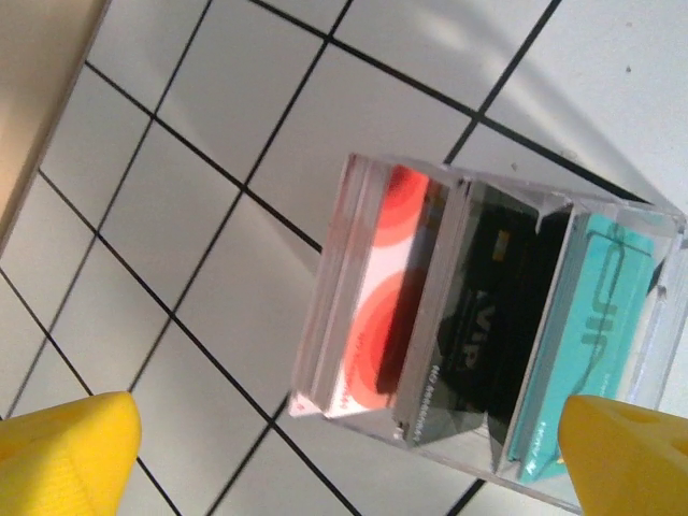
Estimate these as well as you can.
Question: From where this photo was taken, how far away is the spot at 94,392 (cm)?
Answer: 31.5

Question: From where this photo was taken, how far away is the spot at 572,472 (cm)?
Answer: 9.0

Question: From where this photo was taken, how far away is the spot at 30,492 (cm)?
Answer: 6.4

Question: From where this photo was taken, how far away is the spot at 515,73 (cm)?
Answer: 19.5

Question: From where this photo was taken, how far away is the spot at 216,26 (cm)?
Answer: 27.6

Question: From where this photo was taken, how far away is the spot at 276,500 (cm)?
Answer: 24.2

Question: how far is it the spot at 30,492 to the spot at 307,232
(in cm)
Answer: 18.6

